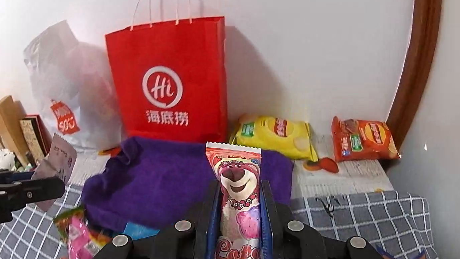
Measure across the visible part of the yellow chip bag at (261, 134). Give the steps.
Physical span ≈ 17.4 cm
Edge pixels: (233, 130), (312, 142)
Span in pixels = √((312 - 233)² + (142 - 130)²) = 80 px
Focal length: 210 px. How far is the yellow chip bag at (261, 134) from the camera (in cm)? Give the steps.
Depth = focal length · physical span / span in pixels = 210 · 17.4 / 80 = 45.7 cm
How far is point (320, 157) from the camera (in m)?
0.444
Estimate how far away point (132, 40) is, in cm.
30.4
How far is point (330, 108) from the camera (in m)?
0.482
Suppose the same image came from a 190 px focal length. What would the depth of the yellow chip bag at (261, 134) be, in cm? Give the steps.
Depth = focal length · physical span / span in pixels = 190 · 17.4 / 80 = 41.3 cm
